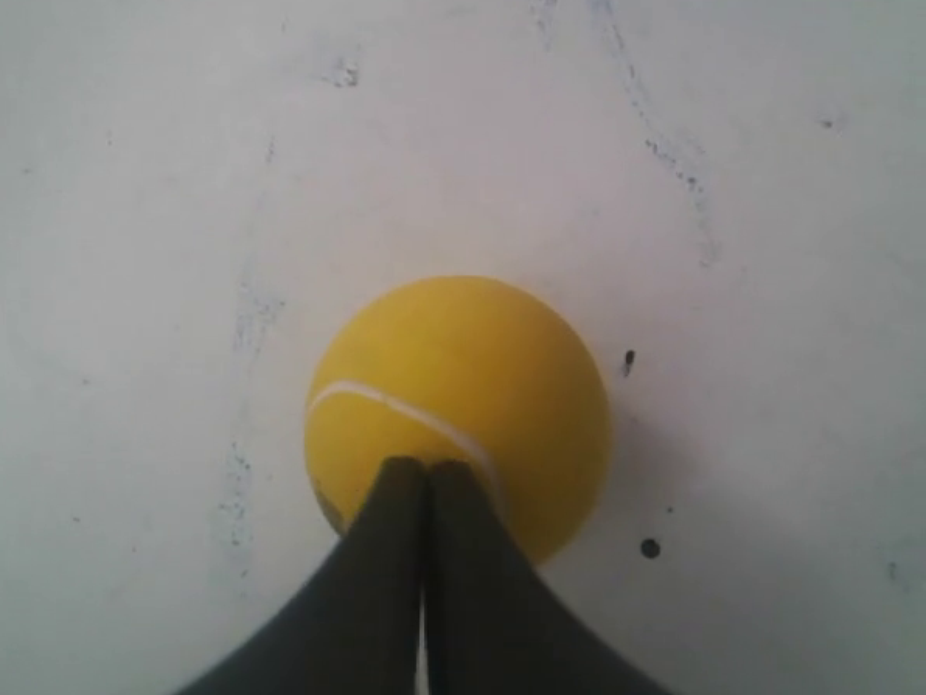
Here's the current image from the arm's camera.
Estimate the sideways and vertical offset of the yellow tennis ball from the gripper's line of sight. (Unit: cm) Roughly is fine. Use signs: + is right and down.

1, -2

